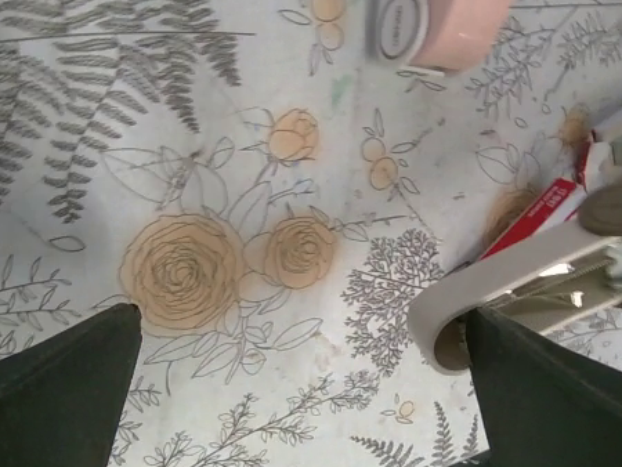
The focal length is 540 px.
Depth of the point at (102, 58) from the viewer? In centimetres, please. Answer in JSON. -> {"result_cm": 14.8}
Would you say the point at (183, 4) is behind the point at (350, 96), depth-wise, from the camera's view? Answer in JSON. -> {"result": false}
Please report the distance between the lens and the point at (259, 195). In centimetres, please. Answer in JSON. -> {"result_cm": 17.7}
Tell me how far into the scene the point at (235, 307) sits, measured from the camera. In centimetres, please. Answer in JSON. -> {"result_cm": 18.1}
